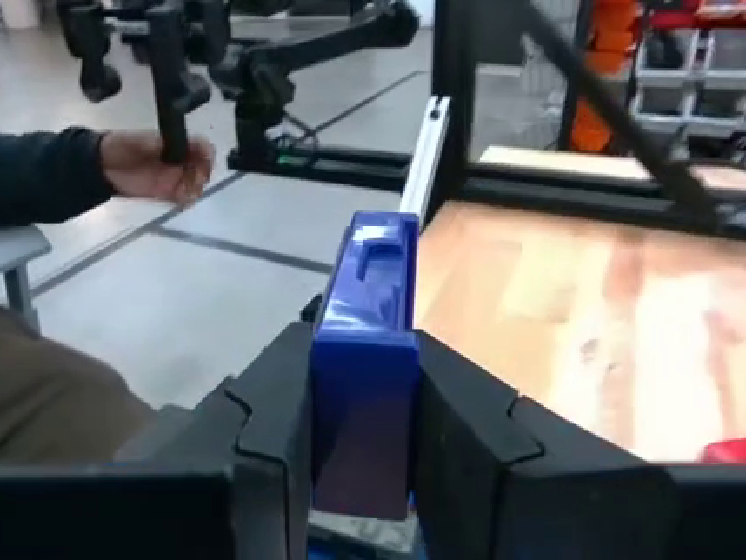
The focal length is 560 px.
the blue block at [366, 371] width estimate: 16 mm.
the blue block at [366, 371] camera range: 83 mm.
